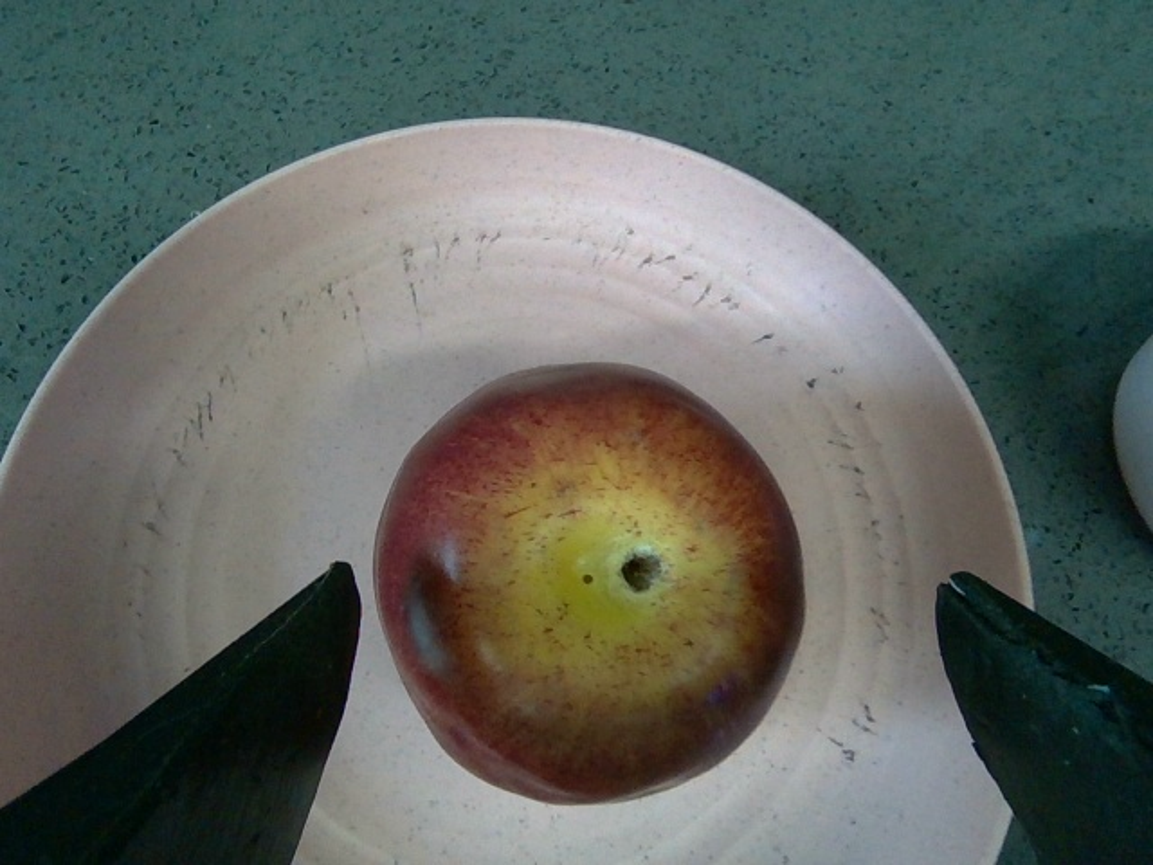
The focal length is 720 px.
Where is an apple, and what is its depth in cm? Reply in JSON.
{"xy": [590, 595], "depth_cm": 10.5}
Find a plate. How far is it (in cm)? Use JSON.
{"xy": [206, 451], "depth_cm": 17.7}
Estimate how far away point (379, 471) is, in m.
0.181
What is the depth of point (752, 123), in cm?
24.4
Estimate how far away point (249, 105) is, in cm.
22.8
